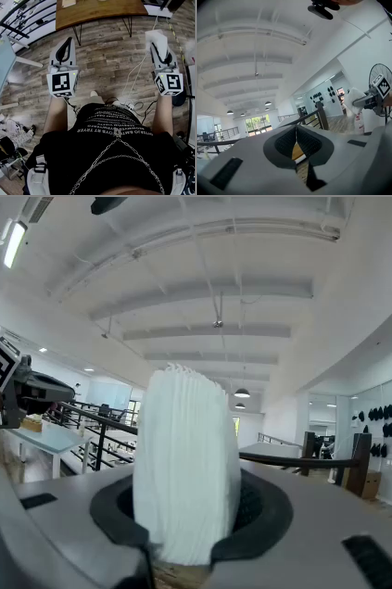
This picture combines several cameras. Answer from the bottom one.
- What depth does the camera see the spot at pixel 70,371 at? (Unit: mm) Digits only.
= 5520
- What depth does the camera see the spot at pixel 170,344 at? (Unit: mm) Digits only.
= 4775
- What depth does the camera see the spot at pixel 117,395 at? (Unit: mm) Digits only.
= 6004
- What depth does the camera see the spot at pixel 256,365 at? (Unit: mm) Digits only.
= 4905
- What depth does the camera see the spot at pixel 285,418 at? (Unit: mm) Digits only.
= 3762
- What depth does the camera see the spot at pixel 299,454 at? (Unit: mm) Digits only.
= 2129
